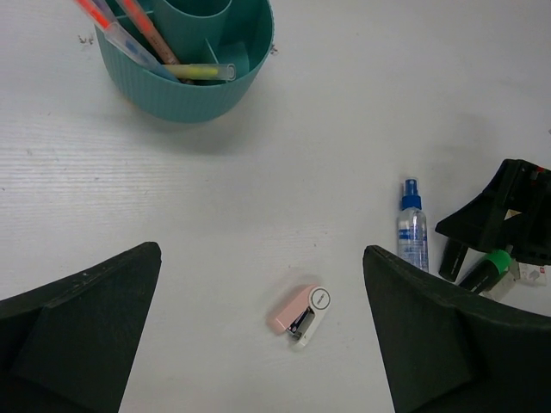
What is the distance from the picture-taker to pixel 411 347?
9.7cm

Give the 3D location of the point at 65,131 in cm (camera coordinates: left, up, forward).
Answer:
(19.2, 7.5, 31.0)

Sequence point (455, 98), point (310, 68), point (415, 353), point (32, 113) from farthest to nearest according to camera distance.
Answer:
point (455, 98) > point (310, 68) > point (32, 113) > point (415, 353)

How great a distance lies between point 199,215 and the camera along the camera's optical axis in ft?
1.107

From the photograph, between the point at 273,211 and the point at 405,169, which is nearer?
the point at 273,211

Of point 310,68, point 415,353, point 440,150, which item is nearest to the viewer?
point 415,353

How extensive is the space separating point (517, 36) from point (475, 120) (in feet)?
0.749

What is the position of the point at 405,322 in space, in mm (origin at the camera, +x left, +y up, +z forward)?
(-40, -33, 101)

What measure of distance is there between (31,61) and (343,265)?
0.373 m

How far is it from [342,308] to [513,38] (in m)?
0.580

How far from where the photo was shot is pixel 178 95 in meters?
0.273

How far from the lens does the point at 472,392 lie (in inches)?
2.73

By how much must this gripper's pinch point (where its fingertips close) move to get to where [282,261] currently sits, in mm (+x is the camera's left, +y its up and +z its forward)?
(-17, -36, 209)

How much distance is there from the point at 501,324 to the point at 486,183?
20.19 inches

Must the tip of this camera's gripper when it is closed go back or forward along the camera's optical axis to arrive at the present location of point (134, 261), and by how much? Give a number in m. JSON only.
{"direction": "back", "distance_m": 0.024}

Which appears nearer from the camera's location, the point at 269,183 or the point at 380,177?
the point at 269,183

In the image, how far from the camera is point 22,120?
11.78 inches

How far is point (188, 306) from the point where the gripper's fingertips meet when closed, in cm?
19.7

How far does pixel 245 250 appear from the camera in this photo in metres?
0.347

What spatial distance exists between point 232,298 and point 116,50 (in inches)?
9.24

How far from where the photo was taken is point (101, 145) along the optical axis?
0.318 m

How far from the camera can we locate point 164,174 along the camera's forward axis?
0.333 metres

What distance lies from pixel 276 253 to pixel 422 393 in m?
0.270

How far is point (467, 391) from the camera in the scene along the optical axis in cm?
7.0

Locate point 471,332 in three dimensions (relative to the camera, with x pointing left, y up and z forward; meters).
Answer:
(-0.041, -0.025, 0.068)

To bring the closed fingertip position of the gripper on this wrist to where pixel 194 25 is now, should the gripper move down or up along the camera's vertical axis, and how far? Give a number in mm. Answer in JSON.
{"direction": "up", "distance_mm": 159}

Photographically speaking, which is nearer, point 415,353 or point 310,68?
point 415,353
